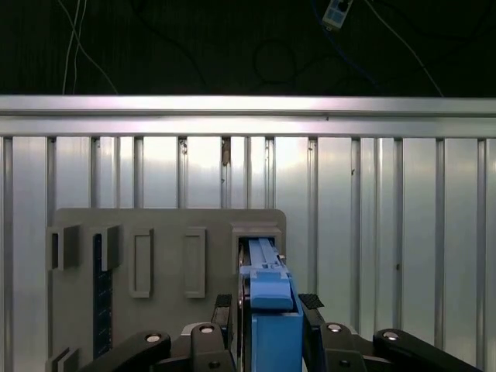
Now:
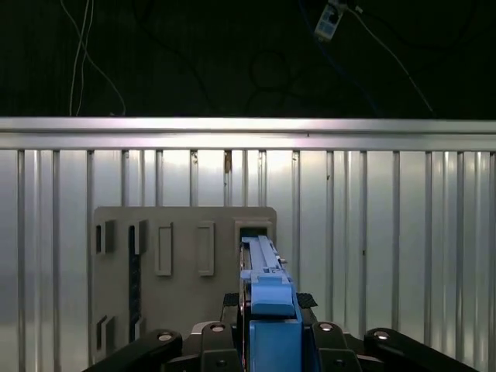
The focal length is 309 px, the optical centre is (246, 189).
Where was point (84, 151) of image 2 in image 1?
[44, 138]
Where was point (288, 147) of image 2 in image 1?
[303, 133]
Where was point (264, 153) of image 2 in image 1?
[272, 141]
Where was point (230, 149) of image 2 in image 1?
[229, 136]
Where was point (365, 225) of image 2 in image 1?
[400, 232]
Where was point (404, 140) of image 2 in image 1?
[450, 124]
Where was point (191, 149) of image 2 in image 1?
[179, 136]
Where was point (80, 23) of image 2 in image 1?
[72, 12]
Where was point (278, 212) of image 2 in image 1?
[289, 217]
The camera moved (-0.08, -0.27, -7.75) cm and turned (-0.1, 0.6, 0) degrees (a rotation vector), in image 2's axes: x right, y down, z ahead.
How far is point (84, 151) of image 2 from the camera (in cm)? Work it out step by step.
Match in image 1: (44, 138)
Lens distortion: small
Without the rotation = (44, 138) rotated by (0.1, -0.6, 0) degrees = (39, 137)
Shift in x = 39 - 84 = -45 px
Pixels from centre = 39 - 246 = -207 px
Depth = (focal length × move right - pixels from centre × move ahead) / shift = (309 × (-0.08) - (-207) × (-7.75)) / (-45) = (-24.72 - 1604.25) / (-45) = -1628.97 / (-45) = 36.2 cm
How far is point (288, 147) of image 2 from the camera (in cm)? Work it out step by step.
Match in image 1: (303, 133)
Lens distortion: small
Without the rotation = (303, 133) rotated by (0.1, -0.6, 0) degrees = (300, 133)
Shift in y = 133 - 147 = -14 px
Pixels from centre = 133 - 189 = -56 px
Depth = (focal length × move down - pixels from centre × move ahead) / shift = (309 × (-0.27) - (-56) × (-7.75)) / (-14) = (-83.43 - 434) / (-14) = -517.43 / (-14) = 37.0 cm
